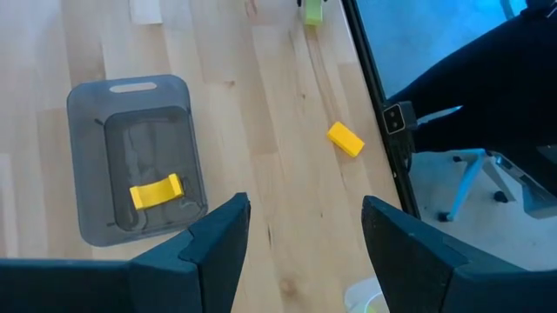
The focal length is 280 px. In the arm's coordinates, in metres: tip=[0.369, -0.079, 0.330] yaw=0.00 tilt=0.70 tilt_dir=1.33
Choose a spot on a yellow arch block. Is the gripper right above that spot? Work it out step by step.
Yellow arch block: at (153, 194)
Spot straight below the gripper: (244, 243)
Offset right in the picture: about -0.131 m
Offset up in the picture: about 0.063 m
Picture right, in the arm's axes = (cos(yaw), sin(yaw)) = (cos(0.00), sin(0.00)) = (1.000, 0.000)
Picture up, in the arm's axes = (-sin(yaw), cos(yaw)) = (0.000, 1.000)
Move = offset right * picture right + offset up * picture up = -0.131 * (1.000, 0.000) + 0.063 * (0.000, 1.000) = (-0.131, 0.063) m
Target = tip + move = (0.369, -0.079) + (-0.131, 0.063) = (0.238, -0.016) m
Distance to move = sqrt((-0.131)^2 + 0.063^2) = 0.145 m
Lined up (within 0.02 m)? 0.145 >= 0.02, so no
